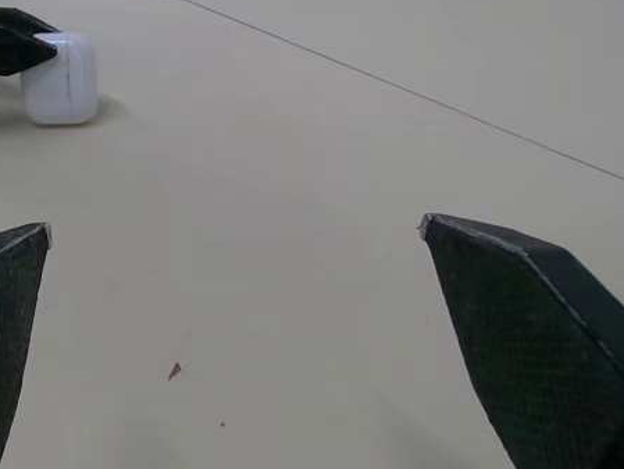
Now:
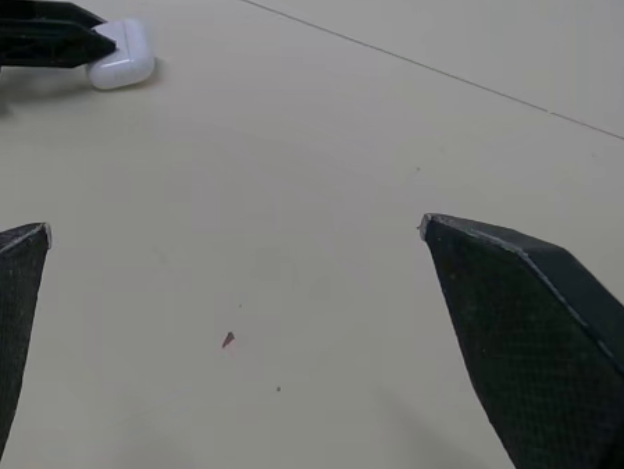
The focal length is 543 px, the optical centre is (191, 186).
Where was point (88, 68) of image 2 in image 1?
[36, 92]
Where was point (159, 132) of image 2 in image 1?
[107, 165]
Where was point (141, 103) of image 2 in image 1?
[91, 130]
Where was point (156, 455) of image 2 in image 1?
out of view
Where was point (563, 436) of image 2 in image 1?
on the gripper
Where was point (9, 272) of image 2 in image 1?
on the gripper
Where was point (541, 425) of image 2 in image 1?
on the gripper
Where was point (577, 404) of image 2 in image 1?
on the gripper
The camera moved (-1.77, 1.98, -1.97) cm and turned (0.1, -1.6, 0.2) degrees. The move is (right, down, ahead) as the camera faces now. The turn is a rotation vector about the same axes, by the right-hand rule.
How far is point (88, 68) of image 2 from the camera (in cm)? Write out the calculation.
Match in image 1: (36, 92)
Lens distortion: small
Corrected for the turn = (36, 92) rotated by (-0.1, 1.6, -0.2) degrees = (52, 94)
Shift in x = 52 - 88 = -36 px
Pixels from centre = 52 - 191 = -139 px
Depth = (focal length × move right - pixels from centre × move ahead) / shift = (543 × (-1.77) - (-139) × (-1.97)) / (-36) = (-961.11 - 273.83) / (-36) = -1234.94 / (-36) = 34.3 cm
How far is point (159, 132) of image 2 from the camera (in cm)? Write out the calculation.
Match in image 1: (107, 165)
Lens distortion: small
Corrected for the turn = (107, 165) rotated by (-0.1, 1.6, -0.2) degrees = (122, 166)
Shift in x = 122 - 159 = -37 px
Pixels from centre = 122 - 191 = -69 px
Depth = (focal length × move right - pixels from centre × move ahead) / shift = (543 × (-1.77) - (-69) × (-1.97)) / (-37) = (-961.11 - 135.93) / (-37) = -1097.04 / (-37) = 29.6 cm
